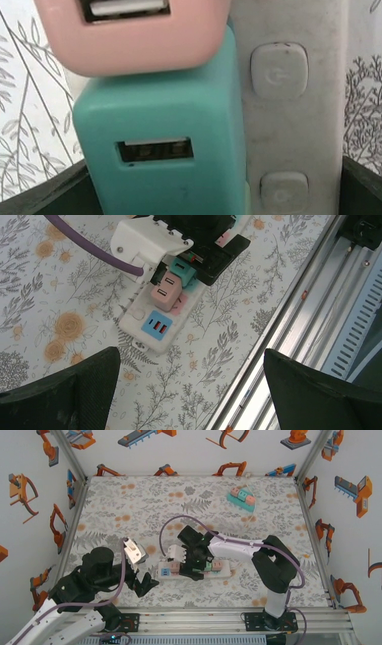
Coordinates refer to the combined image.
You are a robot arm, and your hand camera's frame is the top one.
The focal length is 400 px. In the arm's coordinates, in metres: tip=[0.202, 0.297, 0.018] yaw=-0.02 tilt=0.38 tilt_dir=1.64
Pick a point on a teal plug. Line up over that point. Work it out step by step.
Teal plug: pixel (172, 163)
Spot straight below the gripper: (224, 163)
Offset right in the image ~ -0.007 m
Offset up in the image ~ 0.042 m
Image right, in the arm's axes = (cos(yaw), sin(yaw)) = (cos(-0.02), sin(-0.02)) = (1.000, -0.020)
Image up, in the arm's axes = (-sin(yaw), cos(yaw)) = (0.020, 1.000)
Move = offset right * image right + offset up * image up = -0.007 * (1.000, -0.020) + 0.042 * (0.020, 1.000) = (-0.006, 0.042) m
New position = tip + move = (0.202, 0.297) + (-0.006, 0.042) = (0.196, 0.339) m
Length of the move = sqrt((-0.006)**2 + 0.042**2) = 0.042 m
Already lined up (within 0.02 m)? 0.042 >= 0.02, so no
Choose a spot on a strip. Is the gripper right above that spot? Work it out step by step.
Strip: pixel (293, 122)
Spot straight below the gripper: (224, 163)
Offset right in the image ~ 0.020 m
Offset up in the image ~ 0.030 m
Image right, in the arm's axes = (cos(yaw), sin(yaw)) = (cos(-0.02), sin(-0.02)) = (1.000, -0.020)
Image up, in the arm's axes = (-sin(yaw), cos(yaw)) = (0.020, 1.000)
Move = offset right * image right + offset up * image up = 0.020 * (1.000, -0.020) + 0.030 * (0.020, 1.000) = (0.021, 0.030) m
New position = tip + move = (0.202, 0.297) + (0.021, 0.030) = (0.223, 0.327) m
Length of the move = sqrt(0.021**2 + 0.030**2) = 0.037 m
Lined up (within 0.02 m)? 0.037 >= 0.02, so no
